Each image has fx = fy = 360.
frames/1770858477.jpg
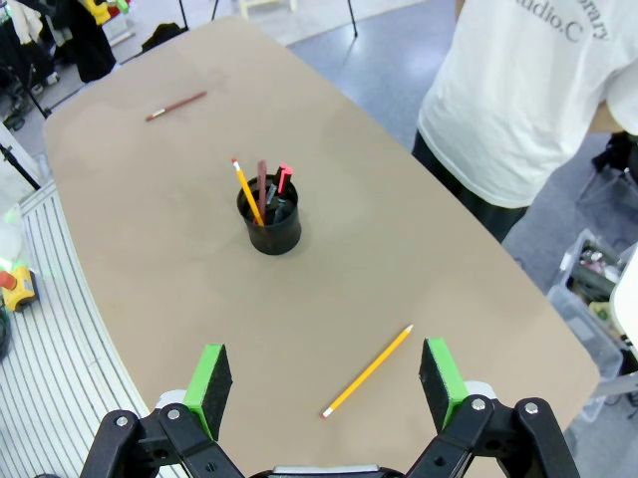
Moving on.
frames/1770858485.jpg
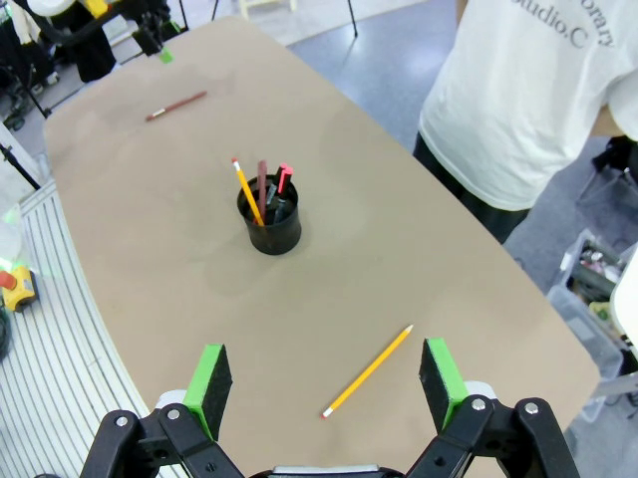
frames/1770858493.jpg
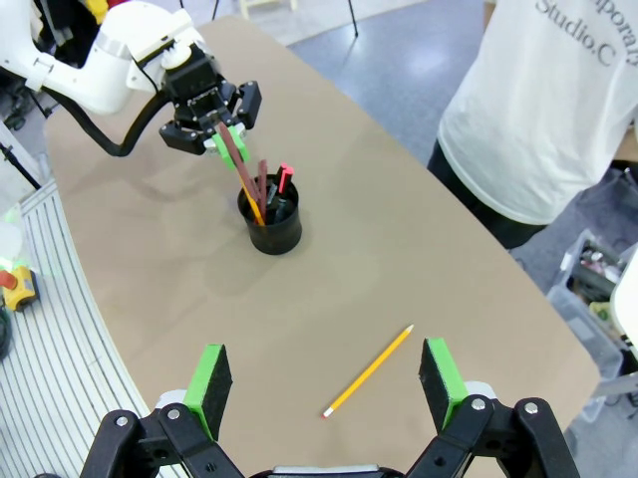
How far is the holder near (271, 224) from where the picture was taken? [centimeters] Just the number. 51.7
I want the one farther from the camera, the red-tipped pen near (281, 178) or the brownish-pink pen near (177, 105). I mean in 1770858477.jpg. brownish-pink pen
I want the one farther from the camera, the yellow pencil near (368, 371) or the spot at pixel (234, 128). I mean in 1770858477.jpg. spot at pixel (234, 128)
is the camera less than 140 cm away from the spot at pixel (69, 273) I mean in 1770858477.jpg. yep
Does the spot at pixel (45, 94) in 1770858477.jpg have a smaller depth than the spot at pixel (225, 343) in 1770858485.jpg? nope
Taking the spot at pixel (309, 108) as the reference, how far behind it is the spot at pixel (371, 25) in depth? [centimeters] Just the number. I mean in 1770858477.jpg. 166.7
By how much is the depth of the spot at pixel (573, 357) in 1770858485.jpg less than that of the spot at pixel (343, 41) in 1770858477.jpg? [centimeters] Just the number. 176.6
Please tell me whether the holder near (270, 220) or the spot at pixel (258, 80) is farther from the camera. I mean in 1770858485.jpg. spot at pixel (258, 80)
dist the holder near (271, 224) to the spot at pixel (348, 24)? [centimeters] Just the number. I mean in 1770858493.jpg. 247.3
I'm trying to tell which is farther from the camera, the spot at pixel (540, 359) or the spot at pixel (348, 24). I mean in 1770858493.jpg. spot at pixel (348, 24)
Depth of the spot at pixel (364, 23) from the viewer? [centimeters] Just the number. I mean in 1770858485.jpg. 235.6
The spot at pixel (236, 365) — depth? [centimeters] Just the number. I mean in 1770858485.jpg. 48.6
